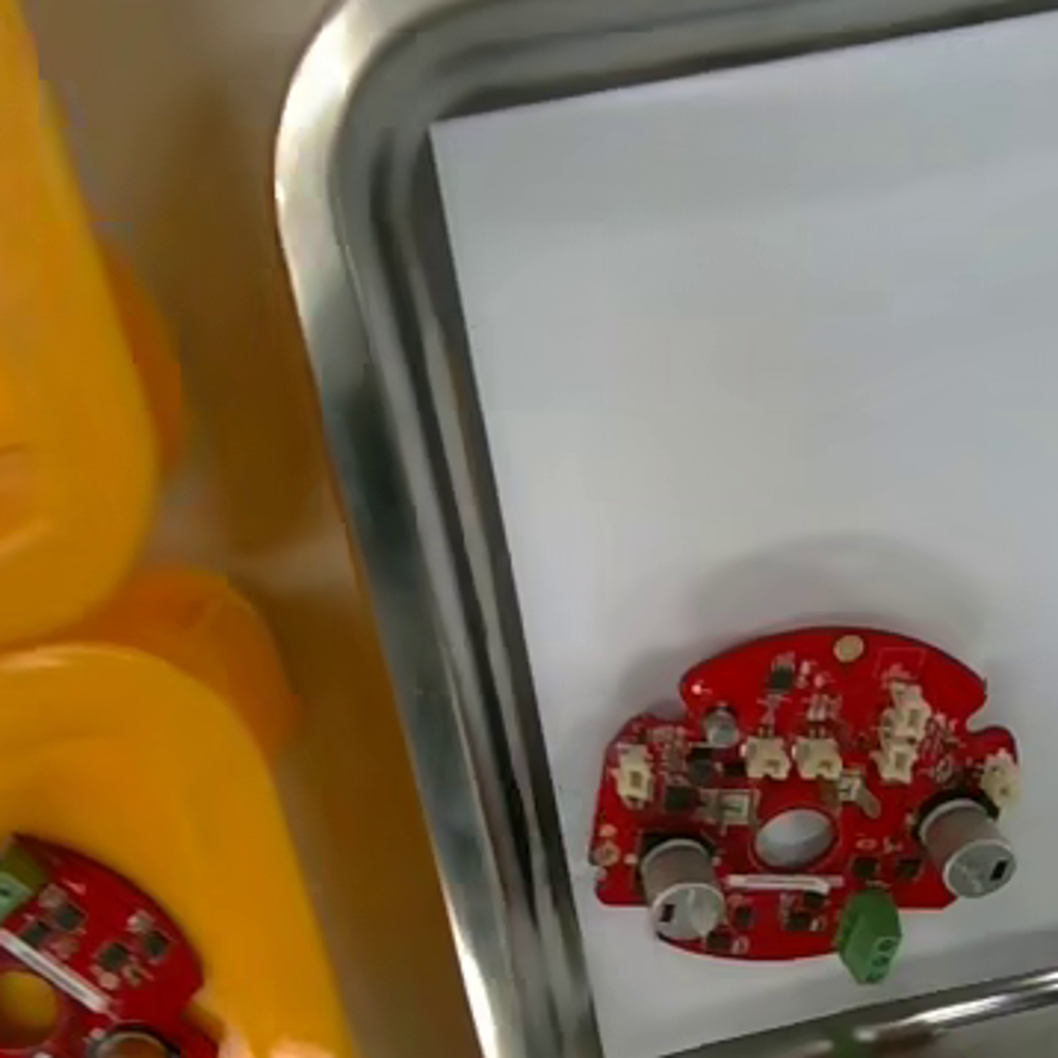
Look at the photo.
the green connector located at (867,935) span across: 0.6 inches.
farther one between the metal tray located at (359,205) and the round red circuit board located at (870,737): The round red circuit board.
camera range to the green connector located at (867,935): 10.3 inches.
